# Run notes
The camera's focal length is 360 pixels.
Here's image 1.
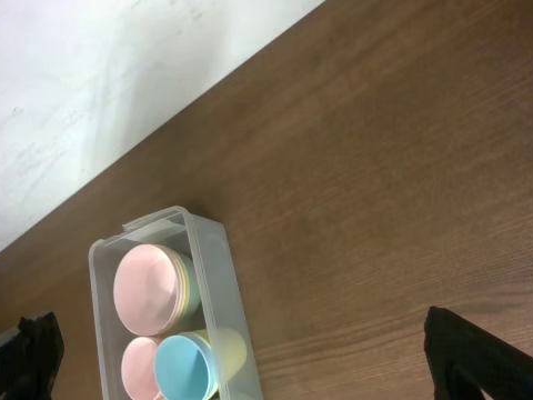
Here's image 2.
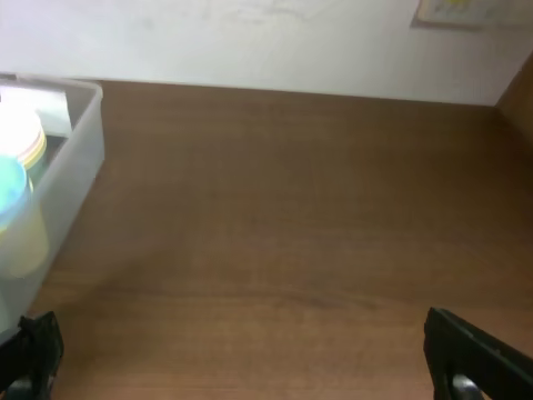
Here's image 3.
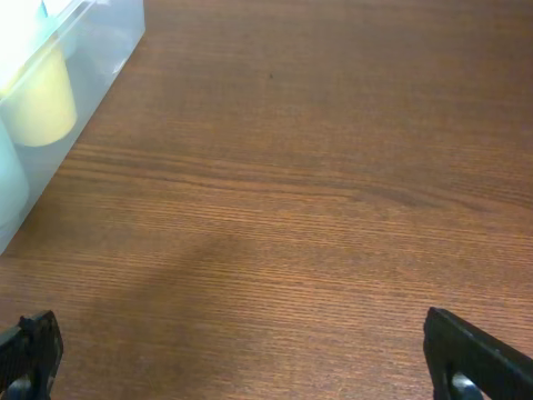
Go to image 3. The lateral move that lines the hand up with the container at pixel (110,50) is 11.2 cm left.
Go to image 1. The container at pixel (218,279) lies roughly 35.6 cm from the fingertips.
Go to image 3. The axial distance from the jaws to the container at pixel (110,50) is 27.1 cm.
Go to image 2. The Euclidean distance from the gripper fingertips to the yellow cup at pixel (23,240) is 25.4 cm.
